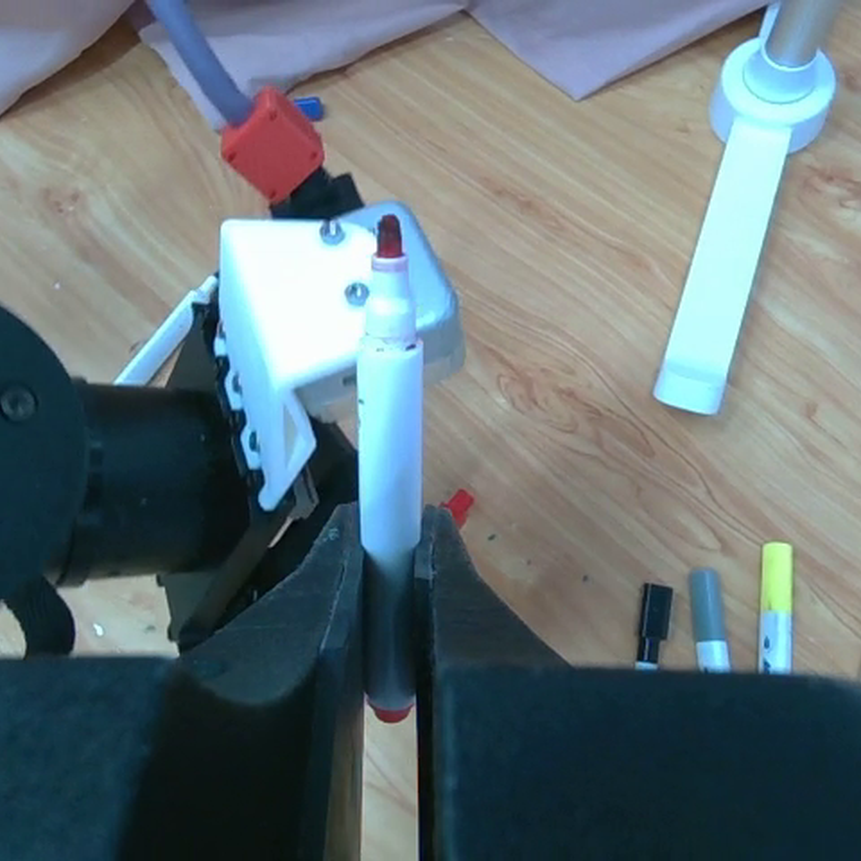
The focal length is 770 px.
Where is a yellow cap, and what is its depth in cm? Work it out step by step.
Location: (777, 551)
Edge pixels: (776, 542), (776, 610)
Size in the image = 610 − 542 = 68 px
Actual size ≈ 2.9 cm
Distance from the camera = focal length × actual size / size in the image = 770 × 2.9 / 68 = 32.8 cm
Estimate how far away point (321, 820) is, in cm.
6.0
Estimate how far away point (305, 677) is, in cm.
6.9
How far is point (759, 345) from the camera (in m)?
0.374
